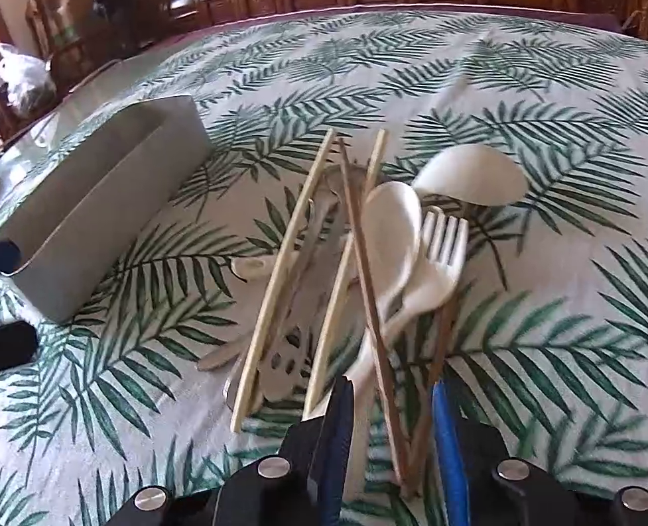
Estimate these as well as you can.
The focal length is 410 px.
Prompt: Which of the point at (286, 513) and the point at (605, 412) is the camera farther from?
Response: The point at (605, 412).

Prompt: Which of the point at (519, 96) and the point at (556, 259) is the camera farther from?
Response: The point at (519, 96).

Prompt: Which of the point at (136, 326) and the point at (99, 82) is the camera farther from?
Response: The point at (99, 82).

